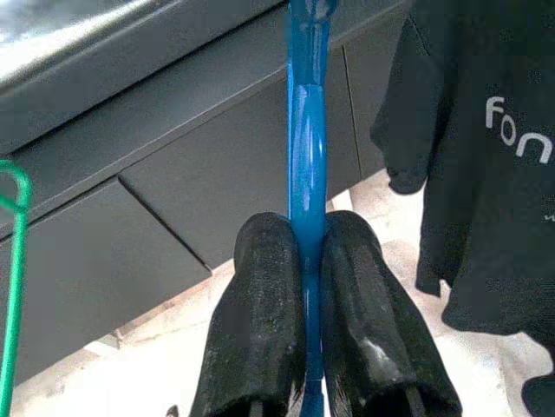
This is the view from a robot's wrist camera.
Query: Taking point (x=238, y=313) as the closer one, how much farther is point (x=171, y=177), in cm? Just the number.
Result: 46.8
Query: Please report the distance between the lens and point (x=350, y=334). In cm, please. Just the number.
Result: 5.9
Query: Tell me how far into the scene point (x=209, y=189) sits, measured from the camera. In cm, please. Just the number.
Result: 56.7
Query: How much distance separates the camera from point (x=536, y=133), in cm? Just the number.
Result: 29.1
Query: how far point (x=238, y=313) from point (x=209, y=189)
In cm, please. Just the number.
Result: 52.1
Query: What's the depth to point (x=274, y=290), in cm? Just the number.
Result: 6.3
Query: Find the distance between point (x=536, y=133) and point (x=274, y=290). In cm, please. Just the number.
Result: 32.0
